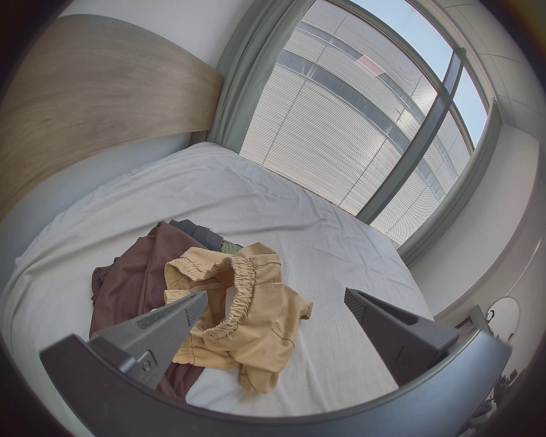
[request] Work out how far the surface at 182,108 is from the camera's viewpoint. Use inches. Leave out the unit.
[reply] 21.5
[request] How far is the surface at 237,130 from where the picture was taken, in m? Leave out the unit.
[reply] 0.935
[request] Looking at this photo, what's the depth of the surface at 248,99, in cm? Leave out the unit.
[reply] 79.5
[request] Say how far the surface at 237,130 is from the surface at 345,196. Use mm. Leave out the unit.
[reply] 1094
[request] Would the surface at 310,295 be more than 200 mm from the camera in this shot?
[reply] yes
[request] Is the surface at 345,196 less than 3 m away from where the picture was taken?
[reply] yes
